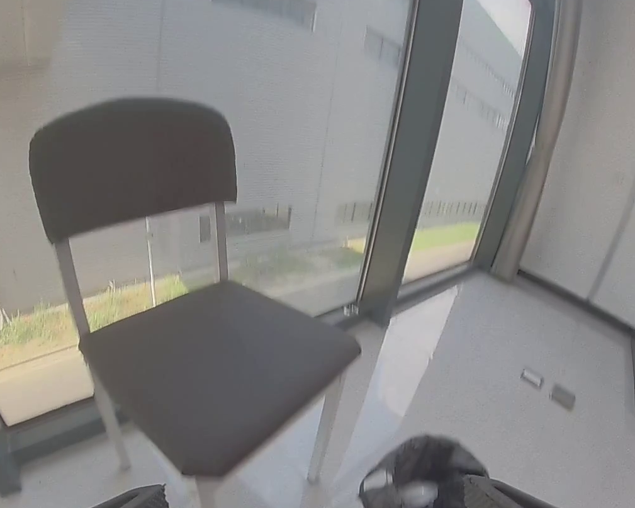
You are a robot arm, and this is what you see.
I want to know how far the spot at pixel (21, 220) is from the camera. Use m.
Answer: 0.543 m
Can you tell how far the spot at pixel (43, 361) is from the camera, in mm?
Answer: 639 mm
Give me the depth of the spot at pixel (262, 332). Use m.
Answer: 0.549 m
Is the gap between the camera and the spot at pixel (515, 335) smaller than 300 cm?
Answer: yes
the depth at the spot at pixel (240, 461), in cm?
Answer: 32.3 cm
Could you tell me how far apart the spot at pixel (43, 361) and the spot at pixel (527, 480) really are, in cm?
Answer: 146.0 cm
